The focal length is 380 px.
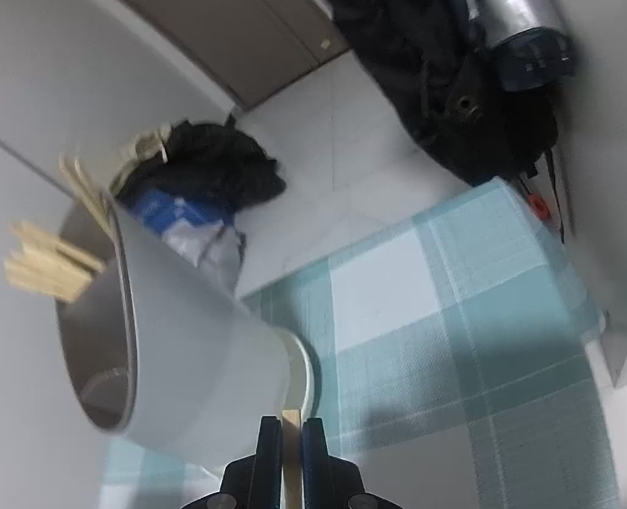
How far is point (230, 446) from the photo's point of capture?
0.184 m

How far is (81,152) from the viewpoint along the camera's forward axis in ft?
4.197

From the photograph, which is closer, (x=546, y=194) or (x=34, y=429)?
(x=546, y=194)

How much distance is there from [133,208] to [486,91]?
3.958ft

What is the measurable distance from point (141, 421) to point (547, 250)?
9.27 inches

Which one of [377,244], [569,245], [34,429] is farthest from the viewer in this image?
[34,429]

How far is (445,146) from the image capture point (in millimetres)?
376

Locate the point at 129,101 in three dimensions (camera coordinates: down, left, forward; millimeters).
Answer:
(-826, 899, 1645)

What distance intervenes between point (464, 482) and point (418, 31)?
340 mm

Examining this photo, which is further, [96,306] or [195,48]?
[195,48]

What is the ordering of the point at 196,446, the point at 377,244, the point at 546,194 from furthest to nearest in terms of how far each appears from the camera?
the point at 546,194
the point at 377,244
the point at 196,446

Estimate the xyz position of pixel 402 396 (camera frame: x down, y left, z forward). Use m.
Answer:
(0.076, -0.050, 0.190)

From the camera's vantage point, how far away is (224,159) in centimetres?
126.4

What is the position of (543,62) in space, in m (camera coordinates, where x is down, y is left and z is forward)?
(-0.155, -0.171, 0.218)

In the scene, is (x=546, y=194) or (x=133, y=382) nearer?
(x=133, y=382)

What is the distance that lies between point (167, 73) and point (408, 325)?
2.351m

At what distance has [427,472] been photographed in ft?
0.505

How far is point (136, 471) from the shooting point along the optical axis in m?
0.282

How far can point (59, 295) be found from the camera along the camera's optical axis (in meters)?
0.205

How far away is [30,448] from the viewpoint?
0.712 m

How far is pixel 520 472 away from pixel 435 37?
1.085ft

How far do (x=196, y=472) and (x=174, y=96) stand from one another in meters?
2.195

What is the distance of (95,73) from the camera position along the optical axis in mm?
1496
